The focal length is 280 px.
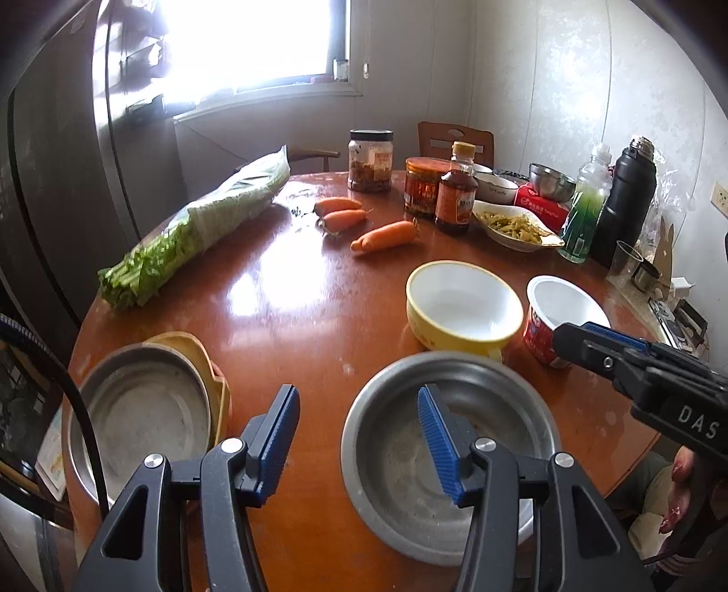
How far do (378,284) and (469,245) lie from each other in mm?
190

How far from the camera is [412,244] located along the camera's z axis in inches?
15.70

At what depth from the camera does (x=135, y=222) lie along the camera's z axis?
0.665 metres

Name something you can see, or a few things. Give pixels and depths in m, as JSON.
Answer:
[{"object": "steel bowl", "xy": [509, 414], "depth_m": 0.182}, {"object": "yellow bowl", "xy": [465, 303], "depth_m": 0.287}, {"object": "red paper cup bowl", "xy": [562, 314], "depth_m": 0.272}]

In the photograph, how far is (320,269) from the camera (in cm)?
34.6

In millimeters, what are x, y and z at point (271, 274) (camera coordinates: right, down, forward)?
(-114, -55, 338)

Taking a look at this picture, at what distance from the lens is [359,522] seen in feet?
0.484

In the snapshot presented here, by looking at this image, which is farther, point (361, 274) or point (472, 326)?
point (361, 274)

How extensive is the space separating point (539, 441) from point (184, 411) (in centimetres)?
25.8

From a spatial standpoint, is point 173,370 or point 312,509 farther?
point 173,370

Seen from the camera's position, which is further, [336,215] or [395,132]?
[395,132]

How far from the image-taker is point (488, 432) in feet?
0.622

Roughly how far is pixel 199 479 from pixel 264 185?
48.2 centimetres

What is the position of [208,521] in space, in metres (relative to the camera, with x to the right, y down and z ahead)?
(-0.036, 0.048, 0.045)

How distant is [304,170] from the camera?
47.73 inches

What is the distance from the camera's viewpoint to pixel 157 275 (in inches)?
10.68

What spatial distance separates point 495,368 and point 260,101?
1413mm

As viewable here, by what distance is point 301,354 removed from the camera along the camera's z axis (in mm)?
248
